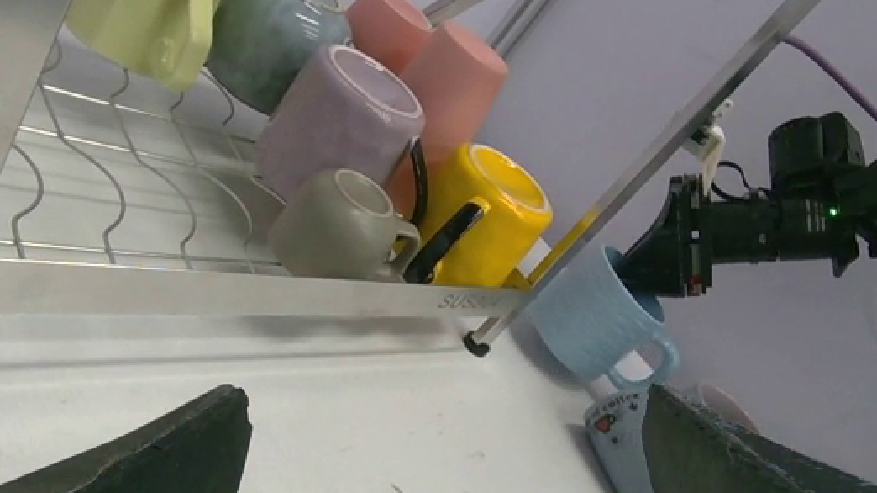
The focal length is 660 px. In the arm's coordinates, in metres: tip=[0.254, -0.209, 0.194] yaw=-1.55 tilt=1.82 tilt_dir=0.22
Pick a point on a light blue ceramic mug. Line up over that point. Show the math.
Light blue ceramic mug: pixel (590, 320)
Where the gripper would land: below the picture
Gap right in the picture: about 0.206 m
Gap up in the picture: about 0.349 m
Picture right, in the arm's axes = (cos(yaw), sin(yaw)) = (cos(-1.55), sin(-1.55)) = (0.021, -1.000)
Picture up, in the arm's axes = (-sin(yaw), cos(yaw)) = (1.000, 0.021)
Move = gap right * picture right + gap up * picture up = 0.206 * (0.021, -1.000) + 0.349 * (1.000, 0.021) = (0.353, -0.199) m
New position = tip + move = (0.254, -0.209) + (0.353, -0.199) = (0.607, -0.408) m
Distance to move = sqrt(0.353^2 + (-0.199)^2) = 0.405 m
Lined up to begin with (within 0.02 m)? 0.405 >= 0.02, so no
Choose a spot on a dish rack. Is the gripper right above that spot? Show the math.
Dish rack: pixel (79, 187)
Where the gripper would land: below the picture
Gap right in the picture: about -0.150 m
Gap up in the picture: about 0.241 m
Picture right, in the arm's axes = (cos(yaw), sin(yaw)) = (cos(-1.55), sin(-1.55)) = (0.021, -1.000)
Picture up, in the arm's axes = (-sin(yaw), cos(yaw)) = (1.000, 0.021)
Move = gap right * picture right + gap up * picture up = -0.150 * (0.021, -1.000) + 0.241 * (1.000, 0.021) = (0.238, 0.155) m
New position = tip + move = (0.254, -0.209) + (0.238, 0.155) = (0.492, -0.054) m
Distance to move = sqrt(0.238^2 + 0.155^2) = 0.284 m
Lined up (within 0.02 m)? 0.284 >= 0.02, so no
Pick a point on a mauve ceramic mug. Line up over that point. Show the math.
Mauve ceramic mug: pixel (348, 115)
Where the gripper would land: below the picture
Gap right in the picture: about -0.046 m
Gap up in the picture: about 0.279 m
Picture right, in the arm's axes = (cos(yaw), sin(yaw)) = (cos(-1.55), sin(-1.55)) = (0.021, -1.000)
Picture up, in the arm's axes = (-sin(yaw), cos(yaw)) = (1.000, 0.021)
Move = gap right * picture right + gap up * picture up = -0.046 * (0.021, -1.000) + 0.279 * (1.000, 0.021) = (0.278, 0.052) m
New position = tip + move = (0.254, -0.209) + (0.278, 0.052) = (0.532, -0.157) m
Distance to move = sqrt(0.278^2 + 0.052^2) = 0.283 m
Lined up to begin with (within 0.02 m)? 0.283 >= 0.02, so no
